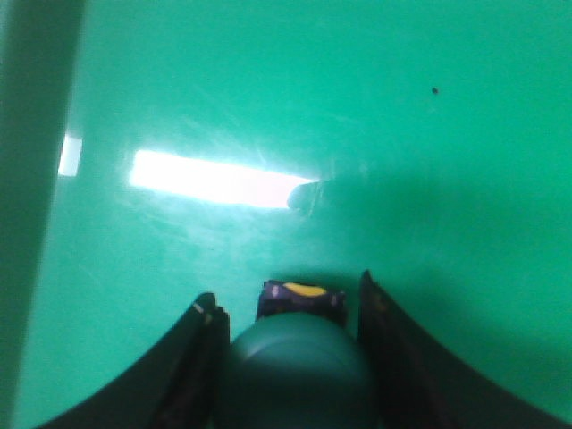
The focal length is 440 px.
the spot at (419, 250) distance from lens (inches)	7
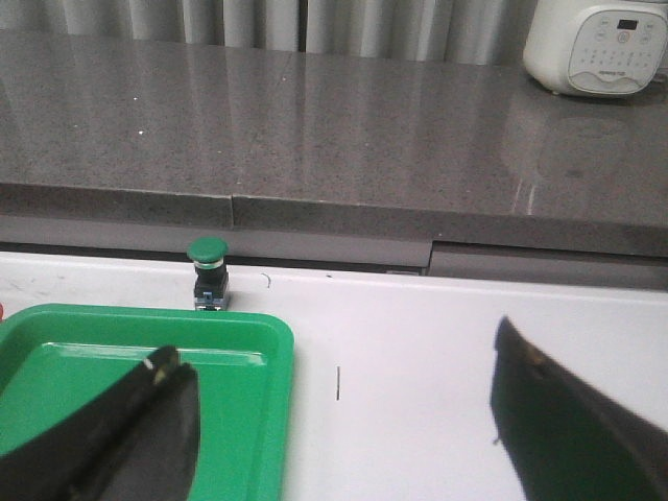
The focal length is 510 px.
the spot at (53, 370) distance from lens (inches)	18
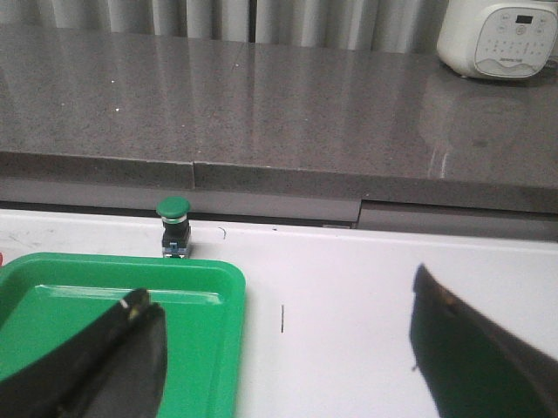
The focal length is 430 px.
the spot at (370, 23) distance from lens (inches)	43
